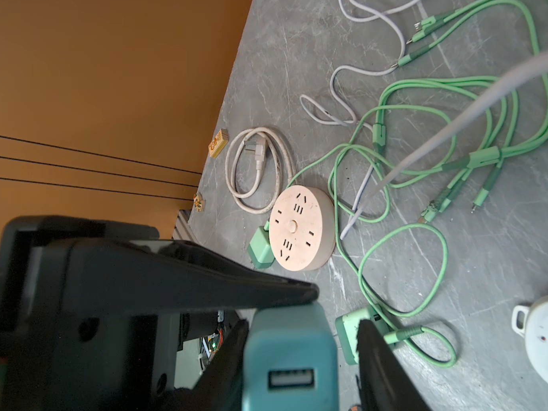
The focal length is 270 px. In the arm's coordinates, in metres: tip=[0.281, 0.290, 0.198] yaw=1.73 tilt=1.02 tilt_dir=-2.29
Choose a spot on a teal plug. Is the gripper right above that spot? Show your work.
Teal plug: pixel (286, 334)
Going straight down, the gripper lands at: (466, 291)
Error right in the image ~ 0.013 m (measured in the arm's xy plane; from this camera angle, the point appears left of the landing spot)
Error up in the image ~ 0.006 m (measured in the arm's xy plane; from this camera angle, the point appears below the landing spot)
Image right, in the arm's axes = (cos(yaw), sin(yaw)) = (cos(1.73), sin(1.73)) = (-0.159, 0.987)
Image up, in the arm's axes = (-sin(yaw), cos(yaw)) = (-0.987, -0.159)
Move = error right * image right + error up * image up = 0.013 * (-0.159, 0.987) + 0.006 * (-0.987, -0.159) = (-0.008, 0.012) m
Goal = tip + move = (0.281, 0.290) + (-0.008, 0.012) = (0.273, 0.302) m
Length of the move = sqrt((-0.008)**2 + 0.012**2) = 0.014 m
Lined up (within 0.02 m)? 0.014 < 0.02, so yes
